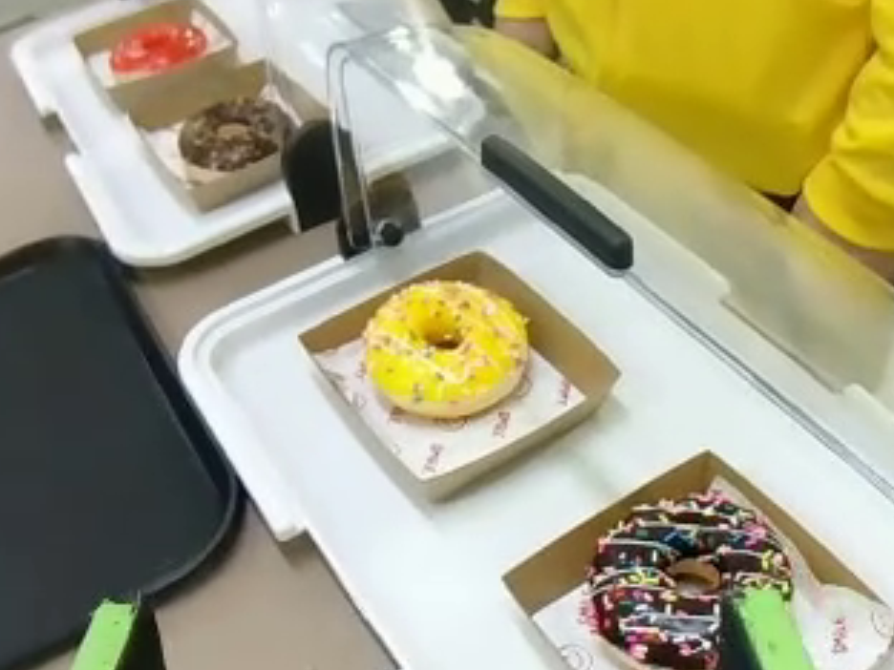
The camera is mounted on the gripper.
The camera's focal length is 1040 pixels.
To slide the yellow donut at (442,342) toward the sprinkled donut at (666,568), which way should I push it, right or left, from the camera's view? right
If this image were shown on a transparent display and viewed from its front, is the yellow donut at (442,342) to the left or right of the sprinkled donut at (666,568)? left
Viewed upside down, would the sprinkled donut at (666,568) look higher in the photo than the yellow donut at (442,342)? yes
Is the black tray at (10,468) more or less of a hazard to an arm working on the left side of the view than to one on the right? more
